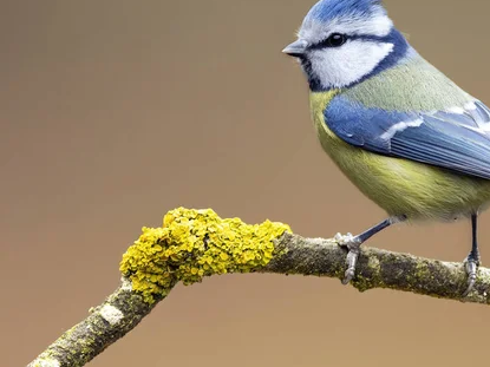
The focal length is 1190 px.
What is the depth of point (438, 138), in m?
0.329
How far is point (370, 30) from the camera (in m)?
0.350
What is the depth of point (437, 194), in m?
0.324
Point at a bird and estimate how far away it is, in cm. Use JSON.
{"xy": [417, 132], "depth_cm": 33.1}
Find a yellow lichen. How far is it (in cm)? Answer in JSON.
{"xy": [196, 249], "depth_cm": 26.8}
